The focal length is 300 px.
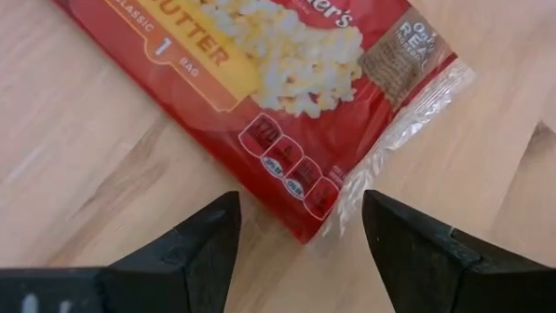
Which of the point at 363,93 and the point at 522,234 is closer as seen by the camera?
the point at 363,93

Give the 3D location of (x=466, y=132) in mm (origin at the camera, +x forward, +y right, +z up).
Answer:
(132, 83, 10)

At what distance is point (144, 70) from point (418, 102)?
0.325 feet

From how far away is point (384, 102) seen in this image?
0.353ft

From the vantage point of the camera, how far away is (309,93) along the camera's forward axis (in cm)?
10.0

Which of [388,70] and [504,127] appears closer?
[388,70]

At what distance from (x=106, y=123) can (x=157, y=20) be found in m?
0.037

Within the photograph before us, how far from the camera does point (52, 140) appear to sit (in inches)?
3.63

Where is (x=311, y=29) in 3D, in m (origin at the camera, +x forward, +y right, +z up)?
(0.104, 0.012, 0.044)

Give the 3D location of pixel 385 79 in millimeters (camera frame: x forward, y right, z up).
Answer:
(109, 39, 28)

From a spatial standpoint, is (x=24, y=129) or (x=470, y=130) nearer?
(x=24, y=129)

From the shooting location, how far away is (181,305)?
5.7 centimetres

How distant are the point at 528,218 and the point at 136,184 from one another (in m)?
0.163

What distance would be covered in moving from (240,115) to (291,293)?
63 millimetres

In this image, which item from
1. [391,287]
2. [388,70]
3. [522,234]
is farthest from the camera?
[522,234]

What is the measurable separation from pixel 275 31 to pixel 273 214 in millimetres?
63

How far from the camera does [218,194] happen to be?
10.2 centimetres

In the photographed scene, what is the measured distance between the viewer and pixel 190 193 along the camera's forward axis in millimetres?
100

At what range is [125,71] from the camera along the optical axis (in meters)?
0.093

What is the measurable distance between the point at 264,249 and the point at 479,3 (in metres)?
0.153

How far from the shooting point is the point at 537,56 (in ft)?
0.492

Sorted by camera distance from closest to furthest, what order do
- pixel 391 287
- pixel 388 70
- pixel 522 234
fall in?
pixel 391 287
pixel 388 70
pixel 522 234

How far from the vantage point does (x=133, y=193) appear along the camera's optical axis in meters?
0.096
